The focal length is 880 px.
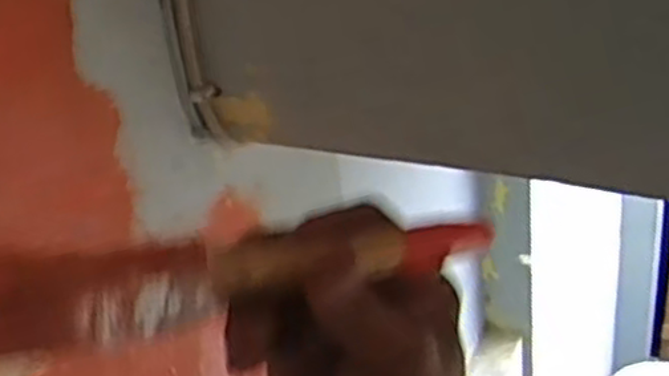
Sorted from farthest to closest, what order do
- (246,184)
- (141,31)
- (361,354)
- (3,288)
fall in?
(246,184)
(141,31)
(361,354)
(3,288)

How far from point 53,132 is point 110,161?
54 millimetres

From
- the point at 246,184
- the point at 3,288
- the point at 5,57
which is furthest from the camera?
the point at 246,184

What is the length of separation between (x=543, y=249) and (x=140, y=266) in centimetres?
259.1

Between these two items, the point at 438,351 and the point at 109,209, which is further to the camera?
the point at 109,209

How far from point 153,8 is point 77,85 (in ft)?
0.284

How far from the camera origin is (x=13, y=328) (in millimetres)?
280

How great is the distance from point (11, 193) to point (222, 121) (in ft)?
0.587

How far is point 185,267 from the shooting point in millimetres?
292

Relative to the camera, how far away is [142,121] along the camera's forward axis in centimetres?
58.8

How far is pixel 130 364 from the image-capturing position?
0.580m

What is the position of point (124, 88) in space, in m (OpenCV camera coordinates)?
(-0.140, -0.066, 0.577)

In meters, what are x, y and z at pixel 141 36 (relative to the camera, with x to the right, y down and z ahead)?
(-0.127, -0.099, 0.567)

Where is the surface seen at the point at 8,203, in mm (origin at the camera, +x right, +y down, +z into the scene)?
(-180, 9, 479)

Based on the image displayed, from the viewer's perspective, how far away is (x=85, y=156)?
1.726 ft

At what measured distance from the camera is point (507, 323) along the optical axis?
1.669 meters

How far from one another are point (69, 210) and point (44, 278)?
0.254m

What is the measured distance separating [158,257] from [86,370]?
0.287 meters

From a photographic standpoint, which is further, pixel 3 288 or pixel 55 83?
pixel 55 83

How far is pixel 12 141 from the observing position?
0.471 metres

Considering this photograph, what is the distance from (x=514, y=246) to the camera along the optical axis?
159.1cm

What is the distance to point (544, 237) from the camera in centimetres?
271.2

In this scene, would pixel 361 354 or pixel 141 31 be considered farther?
pixel 141 31
